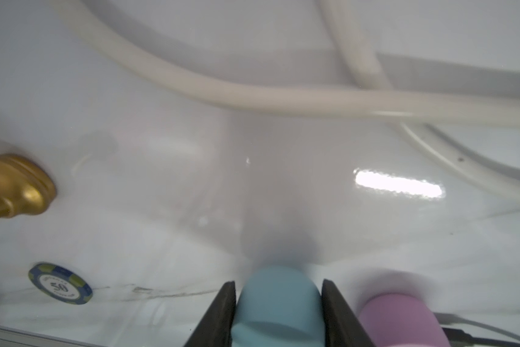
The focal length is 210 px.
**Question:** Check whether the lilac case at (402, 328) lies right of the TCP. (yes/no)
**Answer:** yes

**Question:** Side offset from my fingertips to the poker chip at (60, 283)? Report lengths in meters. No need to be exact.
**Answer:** 0.15 m left

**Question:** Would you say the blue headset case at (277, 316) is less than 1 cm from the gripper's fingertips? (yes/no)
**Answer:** no

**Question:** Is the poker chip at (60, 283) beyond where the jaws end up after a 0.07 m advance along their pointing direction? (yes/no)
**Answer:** no

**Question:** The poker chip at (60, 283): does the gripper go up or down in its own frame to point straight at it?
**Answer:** down

